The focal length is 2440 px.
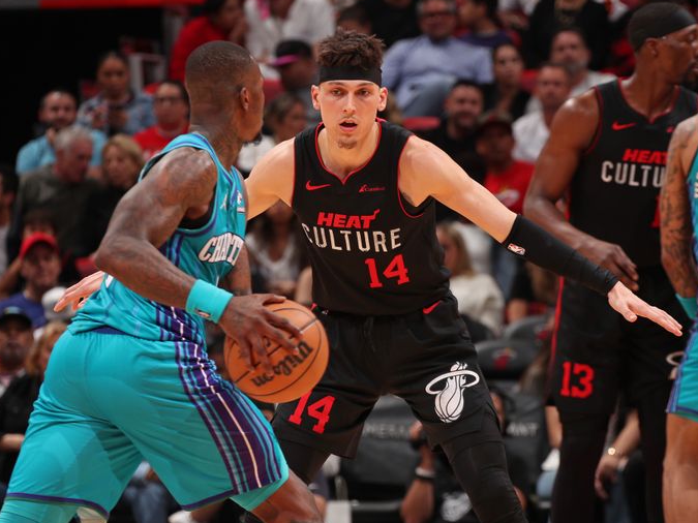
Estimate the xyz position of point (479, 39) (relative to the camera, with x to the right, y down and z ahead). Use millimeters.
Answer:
(1173, -1996, 21979)

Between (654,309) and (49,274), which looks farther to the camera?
(49,274)

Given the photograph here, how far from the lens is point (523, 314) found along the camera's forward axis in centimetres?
1736

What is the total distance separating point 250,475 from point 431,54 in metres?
13.7

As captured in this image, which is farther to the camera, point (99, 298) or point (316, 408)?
point (316, 408)

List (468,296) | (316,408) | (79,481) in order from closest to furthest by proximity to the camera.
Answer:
(79,481) < (316,408) < (468,296)

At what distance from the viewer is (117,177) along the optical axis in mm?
18943

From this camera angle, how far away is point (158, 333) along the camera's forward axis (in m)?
8.15

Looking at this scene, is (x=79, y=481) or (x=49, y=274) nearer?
(x=79, y=481)

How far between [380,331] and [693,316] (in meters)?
1.63

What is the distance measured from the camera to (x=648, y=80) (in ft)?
37.9

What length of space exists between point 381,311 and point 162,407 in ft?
7.16

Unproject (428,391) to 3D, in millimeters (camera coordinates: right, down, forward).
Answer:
(320, 522, 9820)

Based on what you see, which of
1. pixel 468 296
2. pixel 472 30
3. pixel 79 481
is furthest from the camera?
pixel 472 30

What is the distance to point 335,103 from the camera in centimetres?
977

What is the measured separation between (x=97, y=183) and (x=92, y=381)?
38.3 ft

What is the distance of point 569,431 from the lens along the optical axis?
11537mm

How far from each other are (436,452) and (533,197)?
172 centimetres

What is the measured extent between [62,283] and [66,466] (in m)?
10.6

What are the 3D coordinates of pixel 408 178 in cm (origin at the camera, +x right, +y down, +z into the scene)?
(24, -33, 973)

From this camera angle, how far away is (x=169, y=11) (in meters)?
25.3

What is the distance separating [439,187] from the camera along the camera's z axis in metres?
9.48

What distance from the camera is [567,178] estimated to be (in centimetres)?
1165
